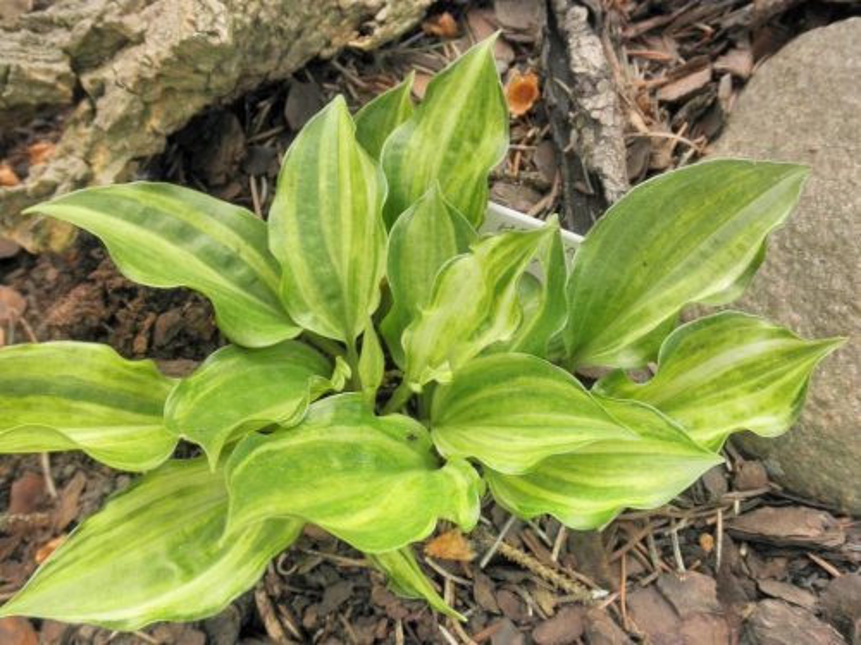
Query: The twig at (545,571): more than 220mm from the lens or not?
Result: Yep
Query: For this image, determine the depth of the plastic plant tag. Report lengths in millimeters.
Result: It's roughly 507mm from the lens.
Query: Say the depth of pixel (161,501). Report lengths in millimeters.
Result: I'd estimate 461mm.
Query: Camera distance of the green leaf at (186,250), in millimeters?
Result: Looks like 476mm.
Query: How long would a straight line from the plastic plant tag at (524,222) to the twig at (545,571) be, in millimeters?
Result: About 159mm apart.
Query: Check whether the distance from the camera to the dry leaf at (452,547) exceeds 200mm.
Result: Yep
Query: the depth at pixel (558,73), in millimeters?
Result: 560mm, roughly.
